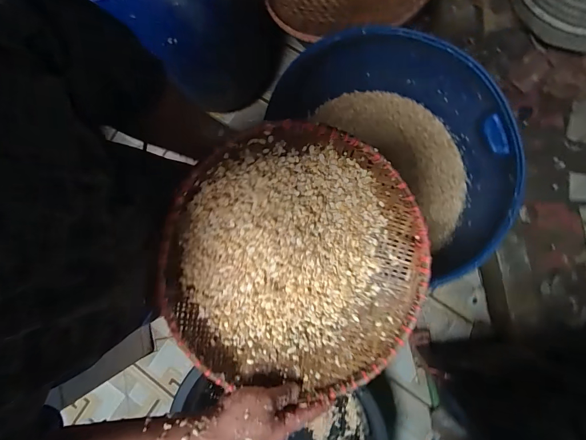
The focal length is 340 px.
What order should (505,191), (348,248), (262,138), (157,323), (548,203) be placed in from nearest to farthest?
(262,138) < (348,248) < (505,191) < (548,203) < (157,323)

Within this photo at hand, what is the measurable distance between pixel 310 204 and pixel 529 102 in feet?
3.54

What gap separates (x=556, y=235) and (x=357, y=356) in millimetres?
959

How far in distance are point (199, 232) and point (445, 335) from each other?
3.552 feet

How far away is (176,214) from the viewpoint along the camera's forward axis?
42.5 centimetres

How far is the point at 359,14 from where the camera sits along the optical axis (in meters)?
1.05

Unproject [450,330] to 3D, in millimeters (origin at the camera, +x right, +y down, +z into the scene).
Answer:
(563, 394, 1213)

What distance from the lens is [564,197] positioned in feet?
3.63

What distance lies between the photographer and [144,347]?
1.28m

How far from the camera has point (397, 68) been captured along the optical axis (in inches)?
34.42

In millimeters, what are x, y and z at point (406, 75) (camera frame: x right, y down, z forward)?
(299, -380, 891)

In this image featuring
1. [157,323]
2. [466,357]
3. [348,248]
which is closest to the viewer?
[348,248]

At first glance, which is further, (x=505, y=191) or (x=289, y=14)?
(x=289, y=14)

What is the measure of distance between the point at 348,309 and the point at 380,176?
21.4 cm

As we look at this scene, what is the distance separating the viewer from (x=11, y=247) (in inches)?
8.10

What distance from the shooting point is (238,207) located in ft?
1.47

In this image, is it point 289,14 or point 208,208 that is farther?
point 289,14

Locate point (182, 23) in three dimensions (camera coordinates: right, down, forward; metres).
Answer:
(-0.245, -0.435, 0.751)

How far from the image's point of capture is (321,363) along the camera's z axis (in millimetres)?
512

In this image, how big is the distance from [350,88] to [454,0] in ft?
1.63

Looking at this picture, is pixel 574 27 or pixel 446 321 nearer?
pixel 574 27

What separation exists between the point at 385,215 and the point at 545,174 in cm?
92.8

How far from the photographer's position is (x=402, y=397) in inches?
48.34
